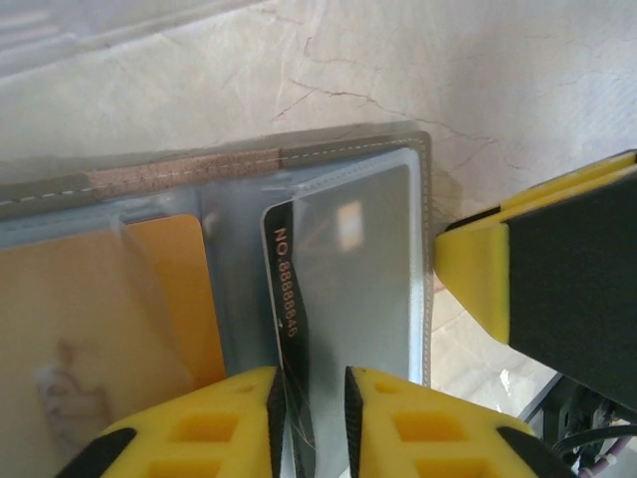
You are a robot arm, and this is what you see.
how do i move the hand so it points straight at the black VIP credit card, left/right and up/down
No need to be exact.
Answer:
Adjust 6 millimetres to the left and 12 millimetres up.
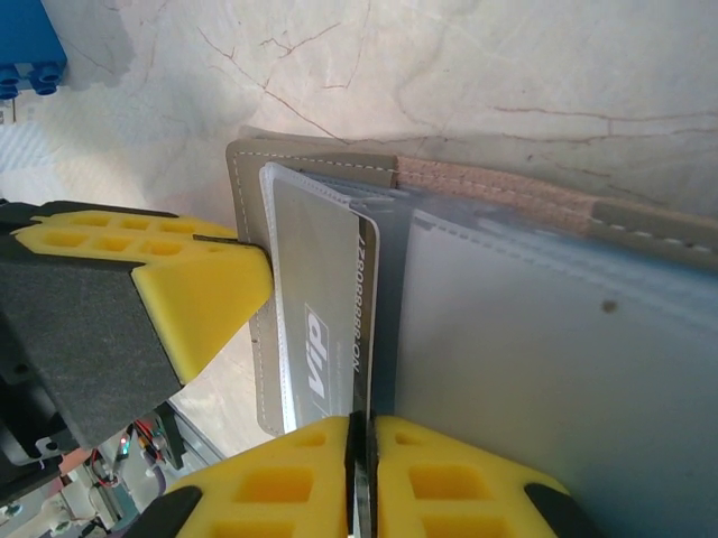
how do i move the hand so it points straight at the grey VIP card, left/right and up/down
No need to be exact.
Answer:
Adjust 8 millimetres to the left and 32 millimetres up.
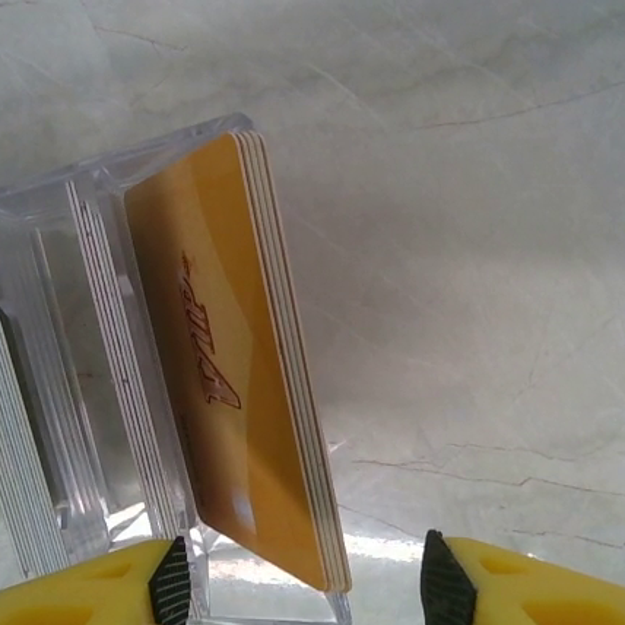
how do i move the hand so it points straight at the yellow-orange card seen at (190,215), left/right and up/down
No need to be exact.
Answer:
Adjust 21 millimetres to the left and 48 millimetres up.
